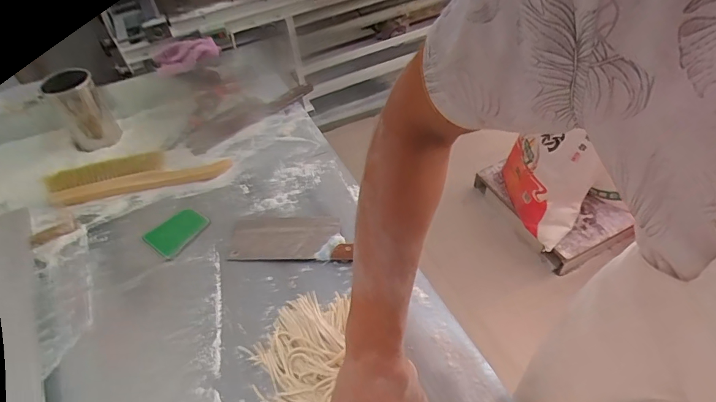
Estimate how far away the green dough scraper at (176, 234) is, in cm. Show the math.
Edges: (156, 252), (198, 212)
True size parallel to the image plane ~ 10.2 cm
Size in pixels = sqrt((198 - 156)**2 + (252 - 212)**2) = 58 px
Focal length ~ 420 px
Depth = focal length * true size / size in pixels = 420 * 10.2 / 58 = 73.9 cm
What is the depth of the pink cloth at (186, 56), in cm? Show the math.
Edges: (157, 68), (219, 47)
True size parallel to the image plane ~ 15.1 cm
Size in pixels = sqrt((219 - 157)**2 + (68 - 47)**2) = 65 px
Depth = focal length * true size / size in pixels = 420 * 15.1 / 65 = 97.6 cm
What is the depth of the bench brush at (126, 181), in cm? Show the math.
Edges: (47, 191), (228, 158)
True size parallel to the image plane ~ 35.8 cm
Size in pixels = sqrt((228 - 47)**2 + (191 - 158)**2) = 184 px
Depth = focal length * true size / size in pixels = 420 * 35.8 / 184 = 81.7 cm
